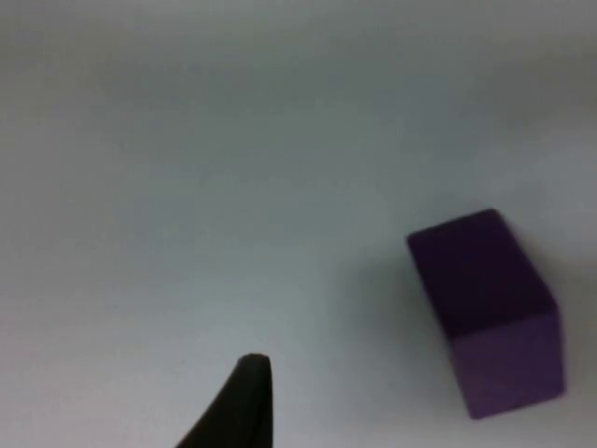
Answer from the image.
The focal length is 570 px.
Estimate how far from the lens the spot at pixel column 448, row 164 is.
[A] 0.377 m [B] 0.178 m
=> [B]
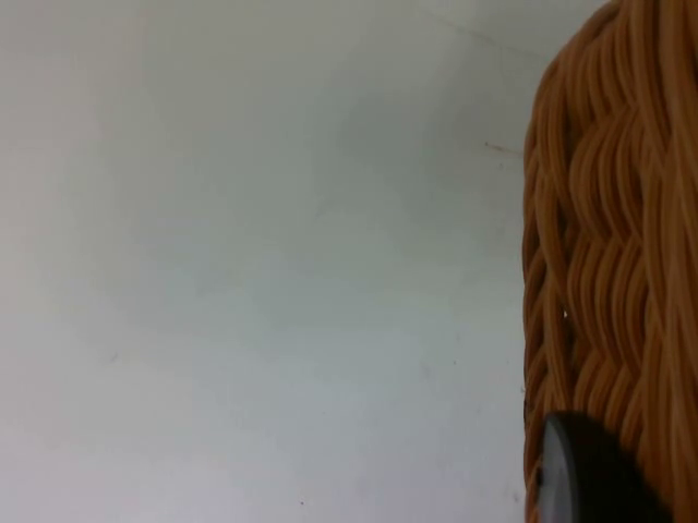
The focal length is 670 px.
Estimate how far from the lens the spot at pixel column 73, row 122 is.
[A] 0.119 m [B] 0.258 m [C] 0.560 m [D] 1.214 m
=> [B]
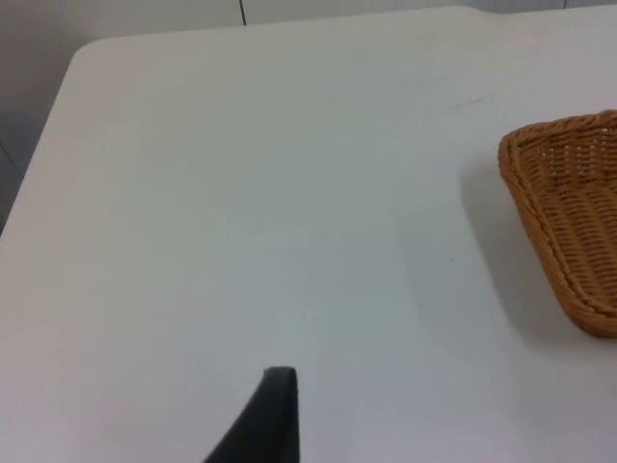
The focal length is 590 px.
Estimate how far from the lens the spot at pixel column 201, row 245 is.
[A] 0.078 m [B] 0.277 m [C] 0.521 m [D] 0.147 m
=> [C]
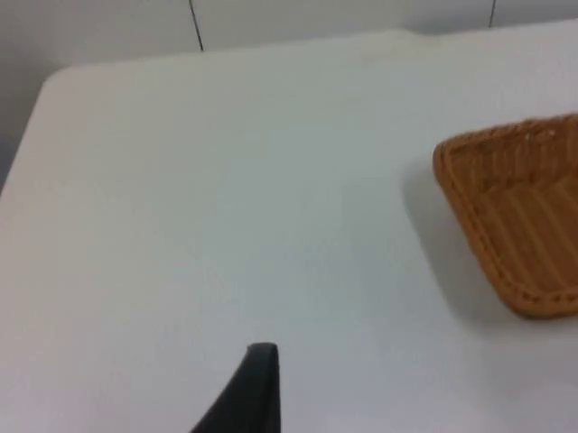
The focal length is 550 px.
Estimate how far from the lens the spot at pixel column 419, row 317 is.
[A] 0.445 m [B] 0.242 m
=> [A]
